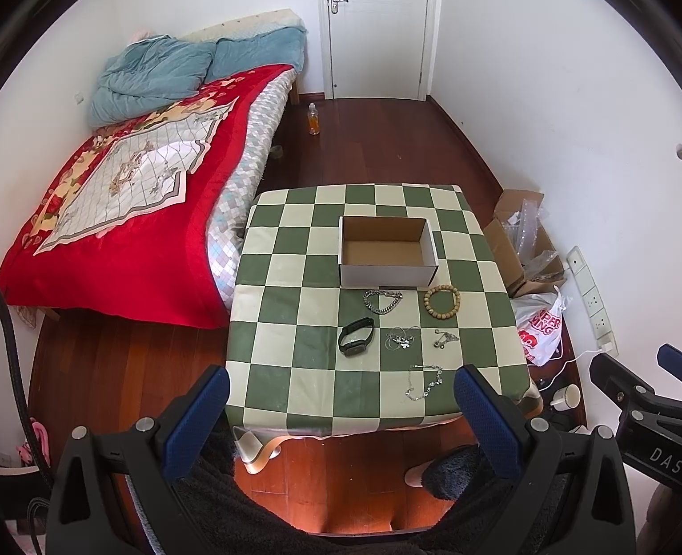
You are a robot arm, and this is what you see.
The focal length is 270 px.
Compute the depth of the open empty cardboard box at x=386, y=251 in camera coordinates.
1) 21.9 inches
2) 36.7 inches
1)

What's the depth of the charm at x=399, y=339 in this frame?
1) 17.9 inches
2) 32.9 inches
1)

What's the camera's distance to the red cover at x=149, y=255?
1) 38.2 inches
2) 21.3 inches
2)

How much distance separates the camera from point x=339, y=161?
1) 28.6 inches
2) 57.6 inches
2)

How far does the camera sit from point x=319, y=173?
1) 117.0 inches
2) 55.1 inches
2)

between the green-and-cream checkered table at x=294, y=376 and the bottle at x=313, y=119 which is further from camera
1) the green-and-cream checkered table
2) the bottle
2)

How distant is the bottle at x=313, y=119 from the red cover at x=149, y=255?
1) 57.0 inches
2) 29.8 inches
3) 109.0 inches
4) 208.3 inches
1)

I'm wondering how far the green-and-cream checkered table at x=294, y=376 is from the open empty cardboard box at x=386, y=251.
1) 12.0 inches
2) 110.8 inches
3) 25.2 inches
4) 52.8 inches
1)

